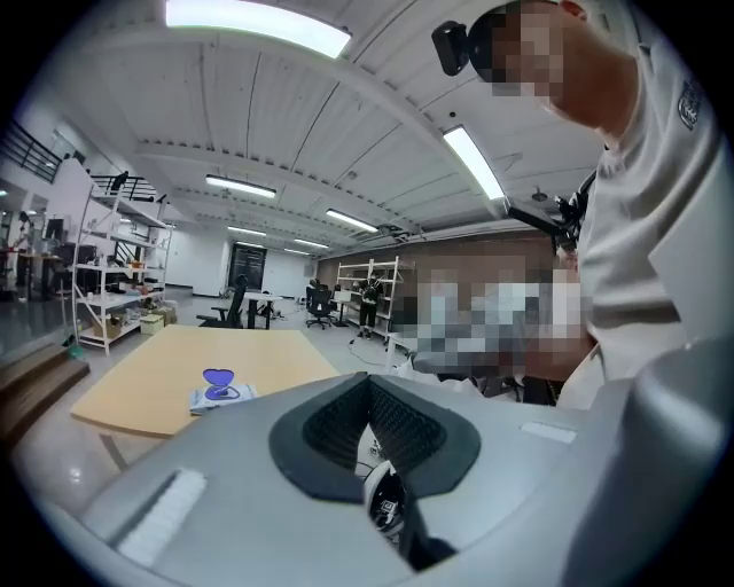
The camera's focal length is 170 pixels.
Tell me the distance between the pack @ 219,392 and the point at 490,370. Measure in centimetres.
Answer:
My estimate is 71.1 cm.
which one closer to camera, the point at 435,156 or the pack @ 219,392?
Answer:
The pack @ 219,392 is the nearer one.
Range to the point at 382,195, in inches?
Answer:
Roughly 120.3 in.
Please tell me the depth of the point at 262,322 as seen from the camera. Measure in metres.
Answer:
Close to 4.097 m.
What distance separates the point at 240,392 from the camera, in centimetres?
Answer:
Estimated at 45.3 cm.
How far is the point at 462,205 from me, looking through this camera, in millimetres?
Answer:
Looks like 2839 mm.
